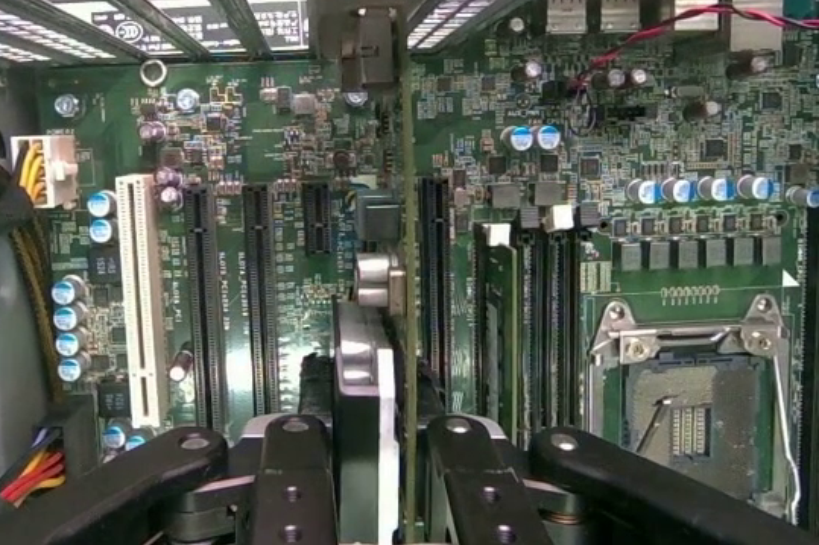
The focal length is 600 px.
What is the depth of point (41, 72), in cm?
20.4
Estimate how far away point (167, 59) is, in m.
0.204
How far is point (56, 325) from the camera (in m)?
0.204
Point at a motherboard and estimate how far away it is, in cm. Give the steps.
Pixel: (611, 245)
Edge pixels: (54, 261), (806, 273)
Size in the image = √((806 - 54)² + (273 - 261)²) = 752 px
Real size ≈ 27.4 cm
Depth = focal length · real size / size in the image = 600 · 27.4 / 752 = 21.9 cm
